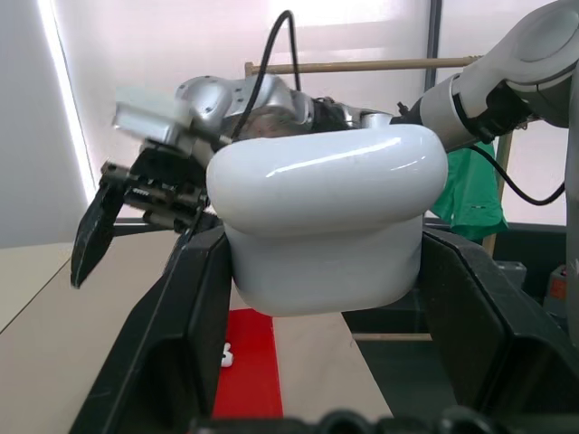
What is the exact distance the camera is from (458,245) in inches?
3.14

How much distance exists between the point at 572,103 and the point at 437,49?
883mm

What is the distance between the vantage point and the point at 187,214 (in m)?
0.254

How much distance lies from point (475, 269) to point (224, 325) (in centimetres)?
5.7

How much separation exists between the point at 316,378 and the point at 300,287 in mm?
249

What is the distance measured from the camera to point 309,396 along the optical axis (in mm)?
289

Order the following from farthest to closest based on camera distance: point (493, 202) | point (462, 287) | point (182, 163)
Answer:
point (493, 202) > point (182, 163) > point (462, 287)

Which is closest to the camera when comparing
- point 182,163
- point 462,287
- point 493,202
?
point 462,287

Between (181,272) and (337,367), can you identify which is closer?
(181,272)

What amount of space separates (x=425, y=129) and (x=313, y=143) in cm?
2.6

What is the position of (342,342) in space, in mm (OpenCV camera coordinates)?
(52, 121, 350)

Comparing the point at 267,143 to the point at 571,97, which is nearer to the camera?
the point at 267,143

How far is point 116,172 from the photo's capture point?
23.9cm

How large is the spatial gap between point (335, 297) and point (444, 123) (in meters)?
0.295

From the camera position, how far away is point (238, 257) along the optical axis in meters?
0.090

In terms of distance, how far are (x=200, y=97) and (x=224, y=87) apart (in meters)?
0.027

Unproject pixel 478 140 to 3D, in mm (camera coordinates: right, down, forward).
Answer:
(173, -73, 324)

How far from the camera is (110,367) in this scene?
60mm

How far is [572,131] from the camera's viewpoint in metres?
0.249

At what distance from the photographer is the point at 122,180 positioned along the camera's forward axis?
0.777 feet

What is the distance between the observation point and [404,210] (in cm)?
7.6

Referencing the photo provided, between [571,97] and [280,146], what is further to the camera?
[571,97]

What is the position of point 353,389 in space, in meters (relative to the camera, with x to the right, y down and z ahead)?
(0.053, 0.141, 0.294)
